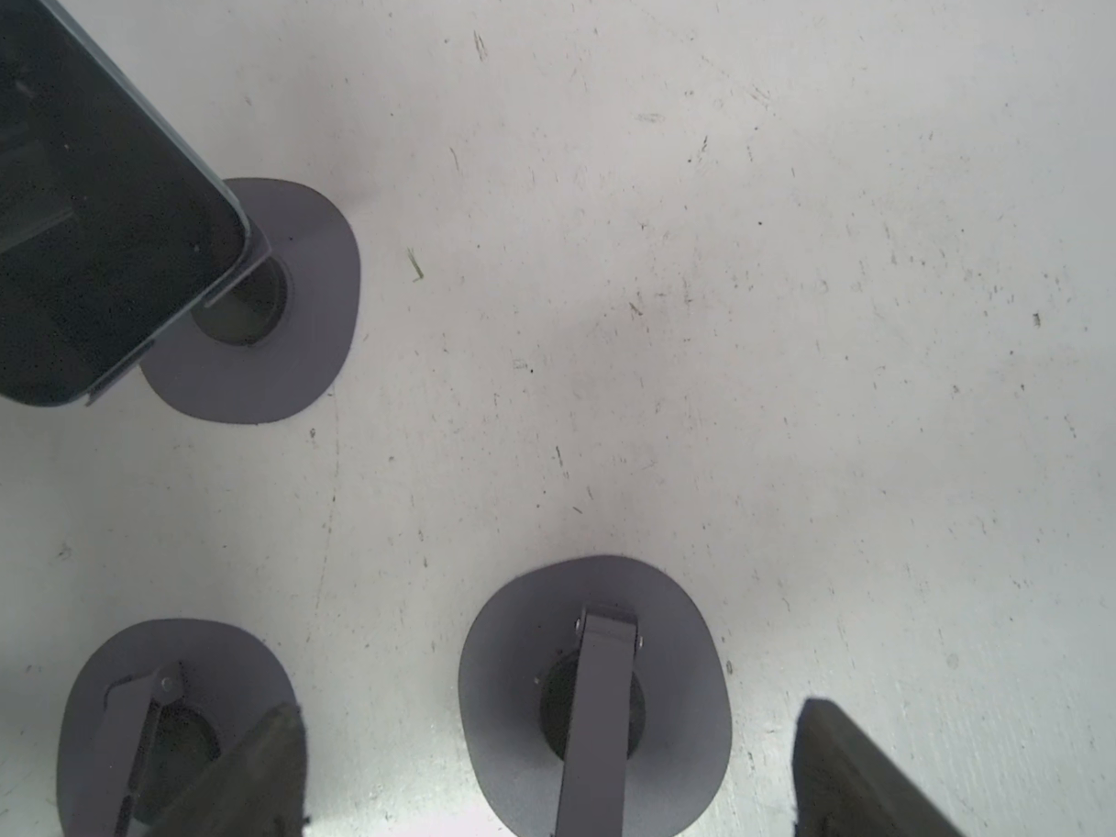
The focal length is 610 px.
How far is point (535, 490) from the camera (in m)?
0.203
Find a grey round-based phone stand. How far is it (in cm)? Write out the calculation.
Pixel: (251, 358)
Endpoints: (214, 420), (321, 196)
Span in pixels = sqrt((321 - 214)^2 + (420 - 196)^2) = 248 px
True span ≈ 8.5 cm
Distance from the camera = focal length * true span / span in pixels = 610 * 8.5 / 248 = 20.9 cm
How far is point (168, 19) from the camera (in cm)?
24.0
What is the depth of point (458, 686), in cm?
19.7
